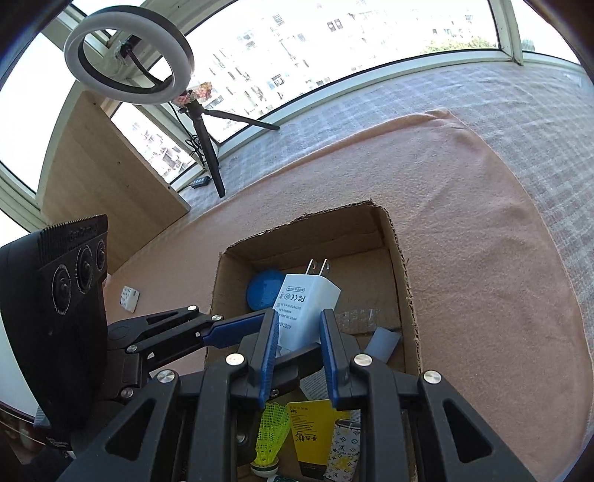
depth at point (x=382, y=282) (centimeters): 20
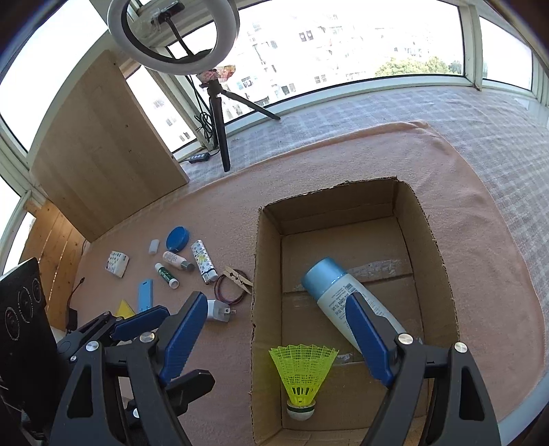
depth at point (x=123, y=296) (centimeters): 36
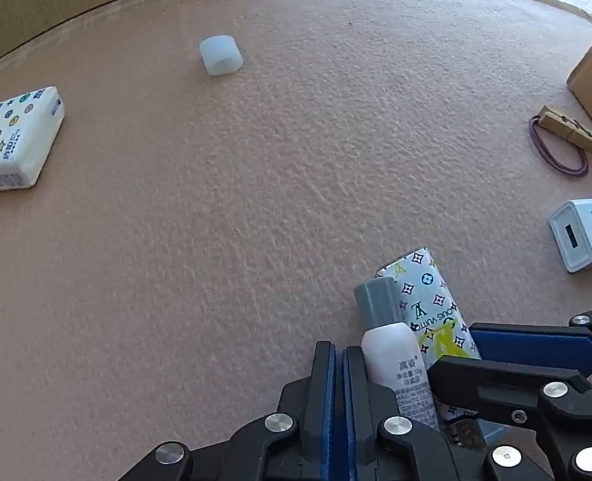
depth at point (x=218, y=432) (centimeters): 11
